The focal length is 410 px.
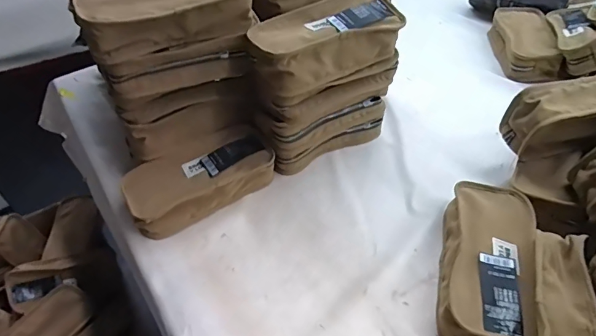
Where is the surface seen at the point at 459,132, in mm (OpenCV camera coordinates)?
(255, -57, 640)

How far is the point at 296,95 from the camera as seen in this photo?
472 mm

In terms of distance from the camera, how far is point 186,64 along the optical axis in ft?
1.595

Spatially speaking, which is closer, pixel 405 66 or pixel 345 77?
pixel 345 77

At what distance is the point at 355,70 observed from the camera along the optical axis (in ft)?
1.651

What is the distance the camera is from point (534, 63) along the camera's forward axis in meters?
0.695

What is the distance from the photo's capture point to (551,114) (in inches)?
18.14

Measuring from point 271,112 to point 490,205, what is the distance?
0.921 feet

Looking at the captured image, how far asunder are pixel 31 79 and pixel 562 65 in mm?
1485

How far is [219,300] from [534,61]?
25.16 inches

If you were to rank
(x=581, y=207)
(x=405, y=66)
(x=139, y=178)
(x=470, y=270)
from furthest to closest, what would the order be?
(x=405, y=66)
(x=139, y=178)
(x=581, y=207)
(x=470, y=270)

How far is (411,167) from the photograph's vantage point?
23.11 inches

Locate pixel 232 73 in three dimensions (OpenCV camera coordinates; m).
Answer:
(-0.085, -0.122, 0.526)

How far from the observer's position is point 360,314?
1.395 feet

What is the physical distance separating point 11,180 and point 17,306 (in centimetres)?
95.4

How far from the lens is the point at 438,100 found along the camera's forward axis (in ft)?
2.282

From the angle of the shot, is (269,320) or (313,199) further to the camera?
(313,199)

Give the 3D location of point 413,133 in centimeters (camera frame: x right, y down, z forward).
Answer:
(18.1, -5.5, 63.9)

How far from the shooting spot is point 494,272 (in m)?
0.407

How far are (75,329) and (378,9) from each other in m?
0.749

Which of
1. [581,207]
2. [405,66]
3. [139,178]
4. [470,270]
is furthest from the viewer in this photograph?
[405,66]

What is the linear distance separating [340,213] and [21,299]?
65.8cm

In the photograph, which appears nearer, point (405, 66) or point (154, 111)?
point (154, 111)
